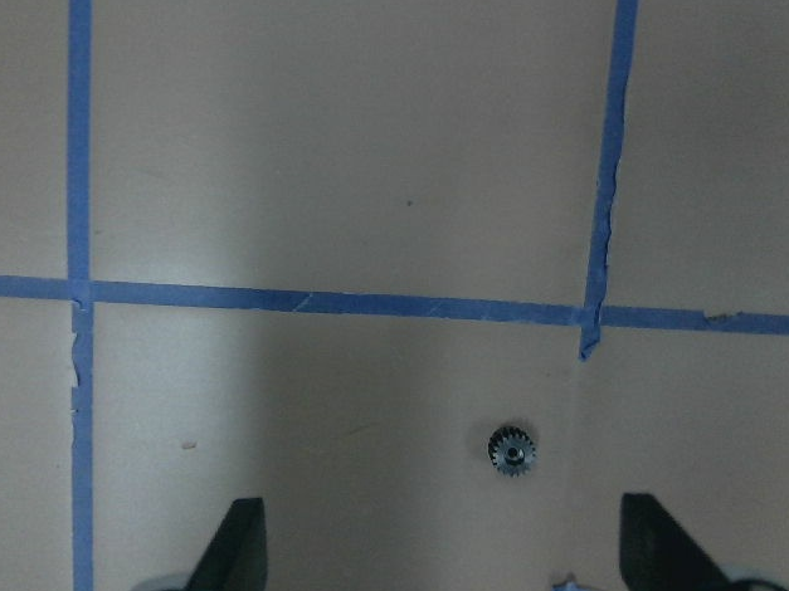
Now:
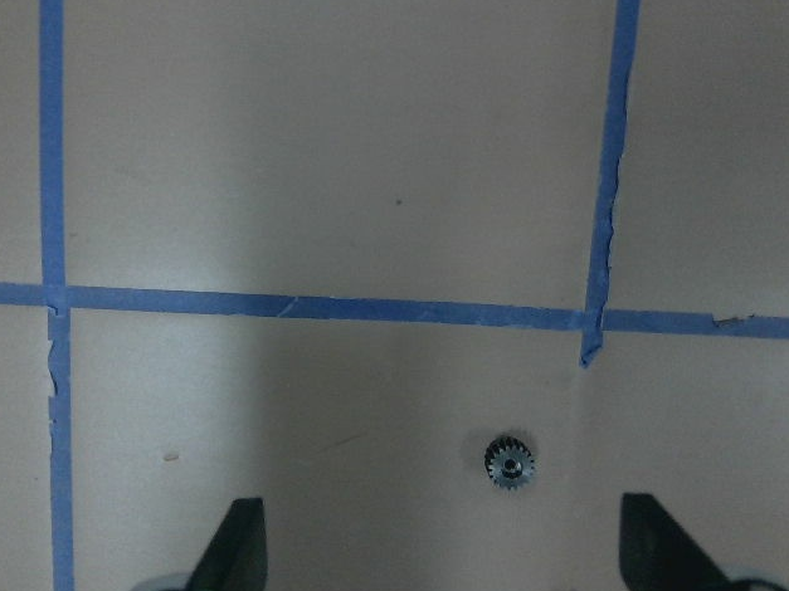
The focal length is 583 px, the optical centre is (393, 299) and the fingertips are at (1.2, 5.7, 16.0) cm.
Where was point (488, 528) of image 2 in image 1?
[491, 513]
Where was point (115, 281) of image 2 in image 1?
[137, 276]
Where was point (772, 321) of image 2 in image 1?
[758, 318]
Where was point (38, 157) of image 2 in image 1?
[65, 157]
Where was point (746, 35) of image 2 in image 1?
[739, 47]
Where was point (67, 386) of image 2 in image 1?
[89, 377]
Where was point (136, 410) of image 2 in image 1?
[155, 400]
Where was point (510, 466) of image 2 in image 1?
[512, 454]
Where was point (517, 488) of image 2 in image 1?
[519, 475]
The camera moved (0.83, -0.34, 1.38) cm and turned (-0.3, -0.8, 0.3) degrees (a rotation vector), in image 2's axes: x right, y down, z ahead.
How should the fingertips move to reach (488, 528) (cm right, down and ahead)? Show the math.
In image 1: (491, 513)
Lens distortion: small
Corrected for the turn = (491, 513) rotated by (0.3, 0.8, -0.3) degrees = (500, 510)
Parallax in y = 510 - 528 = -18 px
Pixels from centre = 510 - 299 = 211 px
Depth = (focal length * move down - pixels from centre * move ahead) / parallax = (583 * (-0.34) - 211 * 1.38) / (-18) = (-198.22 - 291.18) / (-18) = -489.4 / (-18) = 27.2 cm
Right of the camera = (x - centre x) * depth / focal length = (488 - 393) * 27.2 / 583 = 4.4 cm
Down from the camera = (y - centre y) * depth / focal length = (528 - 299) * 27.2 / 583 = 10.7 cm
From the fingertips = (right, down, depth) - fingertips = (4.4, 10.7, 27.2) - (1.2, 5.7, 16.0) = (3.2, 5.0, 11.2) cm
Between the fingers? no
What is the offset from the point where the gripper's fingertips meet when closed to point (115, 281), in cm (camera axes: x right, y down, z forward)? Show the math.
In image 1: (137, 276)
Lens distortion: small
Corrected for the turn = (137, 276) rotated by (0.3, 0.8, -0.3) degrees = (146, 274)
Parallax in x = 146 - 115 = 31 px
Pixels from centre = 146 - 393 = -247 px
Depth = (focal length * move right - pixels from centre * move ahead) / parallax = (583 * 0.83 - (-247) * 1.38) / 31 = (483.89 - (-340.86)) / 31 = 824.75 / 31 = 26.6 cm
Right of the camera = (x - centre x) * depth / focal length = (115 - 393) * 26.6 / 583 = -12.7 cm
Down from the camera = (y - centre y) * depth / focal length = (281 - 299) * 26.6 / 583 = -0.8 cm
From the fingertips = (right, down, depth) - fingertips = (-12.7, -0.8, 26.6) - (1.2, 5.7, 16.0) = (-13.9, -6.5, 10.6) cm
Between the fingers? no
